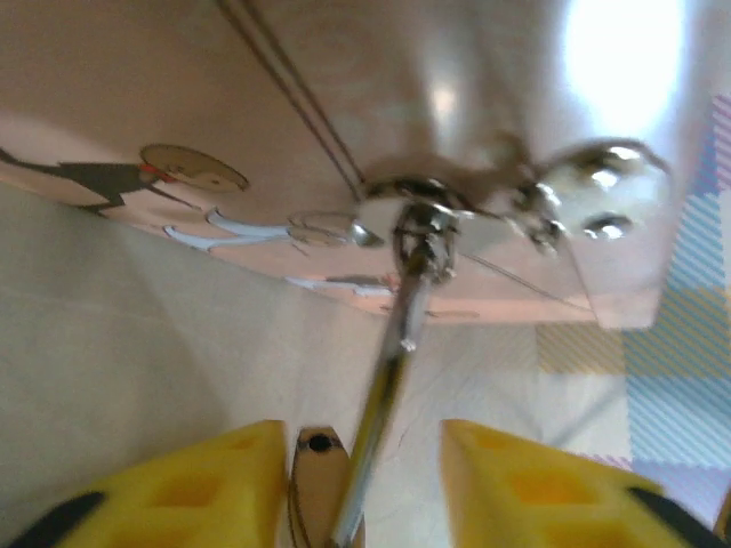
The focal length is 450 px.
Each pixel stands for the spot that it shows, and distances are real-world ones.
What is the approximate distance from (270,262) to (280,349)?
2.8cm

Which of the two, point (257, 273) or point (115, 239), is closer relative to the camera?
point (115, 239)

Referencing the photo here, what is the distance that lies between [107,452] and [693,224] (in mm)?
508

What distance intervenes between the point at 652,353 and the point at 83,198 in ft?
1.689

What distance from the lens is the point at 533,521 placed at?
5.6 centimetres

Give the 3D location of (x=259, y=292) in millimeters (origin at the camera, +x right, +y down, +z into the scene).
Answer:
(-25, 4, 111)

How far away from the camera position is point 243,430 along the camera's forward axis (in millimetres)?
83

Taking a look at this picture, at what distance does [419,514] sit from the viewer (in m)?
0.183

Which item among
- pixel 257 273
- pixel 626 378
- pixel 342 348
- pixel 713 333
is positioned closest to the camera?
pixel 257 273

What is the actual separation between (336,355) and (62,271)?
0.083 m

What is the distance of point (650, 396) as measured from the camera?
0.451 m

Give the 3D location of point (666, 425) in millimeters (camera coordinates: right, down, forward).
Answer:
(309, 151, 446)

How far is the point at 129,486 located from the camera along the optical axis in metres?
0.064

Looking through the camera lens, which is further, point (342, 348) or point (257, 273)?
point (342, 348)

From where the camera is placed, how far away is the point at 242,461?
2.83 inches

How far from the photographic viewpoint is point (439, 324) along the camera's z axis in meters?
0.217

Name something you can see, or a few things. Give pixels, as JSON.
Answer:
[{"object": "hasp", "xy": [457, 210]}]

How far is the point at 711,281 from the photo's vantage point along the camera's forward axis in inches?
16.51
